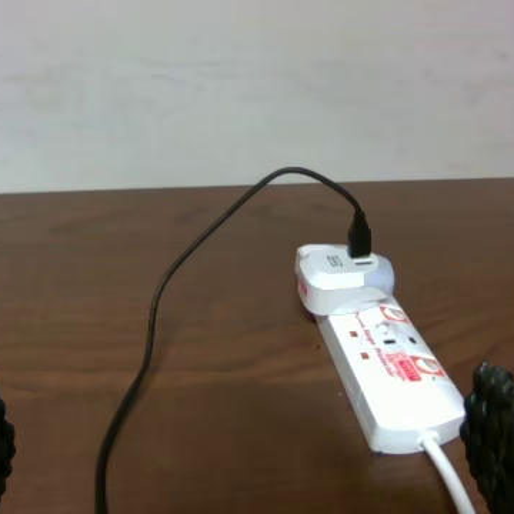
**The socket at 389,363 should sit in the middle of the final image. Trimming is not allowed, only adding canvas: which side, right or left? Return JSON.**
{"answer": "right"}

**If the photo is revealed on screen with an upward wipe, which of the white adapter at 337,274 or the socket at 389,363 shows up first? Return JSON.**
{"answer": "the socket"}

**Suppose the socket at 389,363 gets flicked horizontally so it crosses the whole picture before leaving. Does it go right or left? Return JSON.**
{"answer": "left"}

